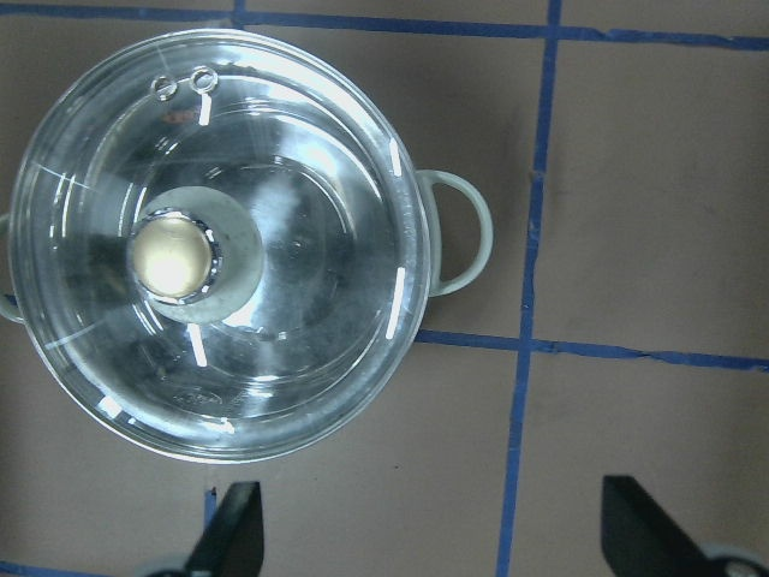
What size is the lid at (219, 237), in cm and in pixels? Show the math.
Physical size ≈ 24.4 cm
Edges: (219, 30), (219, 460)
Apparent size = 460 − 30 = 430 px
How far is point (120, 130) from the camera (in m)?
0.335
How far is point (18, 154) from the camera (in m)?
0.457
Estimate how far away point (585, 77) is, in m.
0.417
